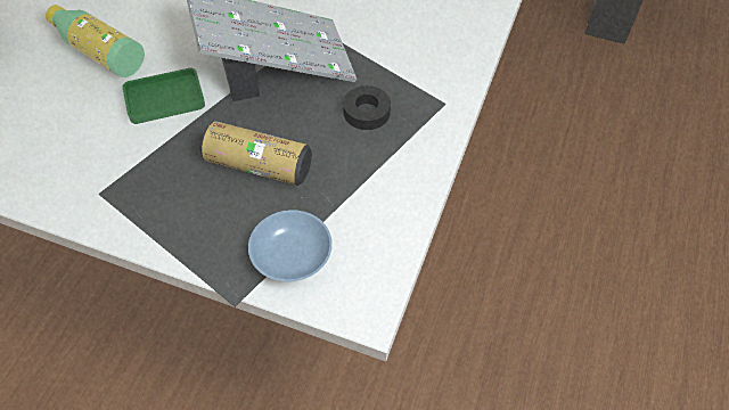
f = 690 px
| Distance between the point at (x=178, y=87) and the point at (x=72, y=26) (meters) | 0.173 |
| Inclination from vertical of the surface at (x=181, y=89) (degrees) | 90 |
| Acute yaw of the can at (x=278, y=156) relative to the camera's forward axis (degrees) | 74 |
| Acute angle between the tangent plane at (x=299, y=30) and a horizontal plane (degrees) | 28 |
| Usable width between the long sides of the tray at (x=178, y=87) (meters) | 0.064 |
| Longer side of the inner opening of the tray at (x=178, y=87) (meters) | 0.096 |
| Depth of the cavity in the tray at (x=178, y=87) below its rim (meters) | 0.010 |
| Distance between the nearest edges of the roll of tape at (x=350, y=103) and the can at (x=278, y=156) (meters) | 0.084 |
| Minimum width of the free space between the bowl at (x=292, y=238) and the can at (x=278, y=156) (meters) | 0.041 |
